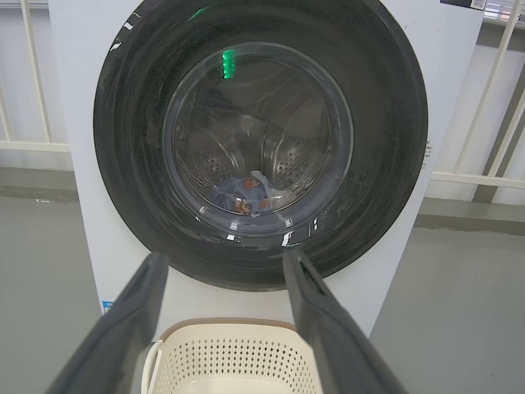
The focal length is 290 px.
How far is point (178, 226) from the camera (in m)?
0.48
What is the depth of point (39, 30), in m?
1.05
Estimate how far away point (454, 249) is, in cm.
113.8
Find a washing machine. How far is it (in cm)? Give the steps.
Pixel: (259, 108)
Endpoints: (74, 167), (432, 167)
Span in the image = 432 - 74 = 358 px
Actual span ~ 57.1 cm
Depth = focal length * actual span / span in the image = 290 * 57.1 / 358 = 46.3 cm
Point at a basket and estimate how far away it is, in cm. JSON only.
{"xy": [230, 366], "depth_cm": 58.3}
